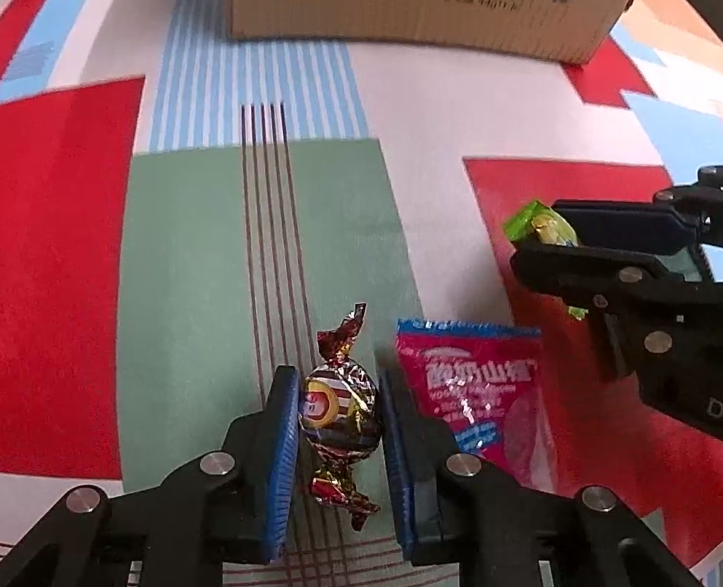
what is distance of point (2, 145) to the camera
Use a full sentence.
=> The distance between the camera and point (2, 145) comes out to 6 inches.
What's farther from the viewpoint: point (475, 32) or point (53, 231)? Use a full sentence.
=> Measured from the camera, the farther of point (475, 32) and point (53, 231) is point (475, 32).
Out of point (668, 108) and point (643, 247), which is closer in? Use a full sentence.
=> In the comparison between point (668, 108) and point (643, 247), the closer to the camera is point (643, 247).
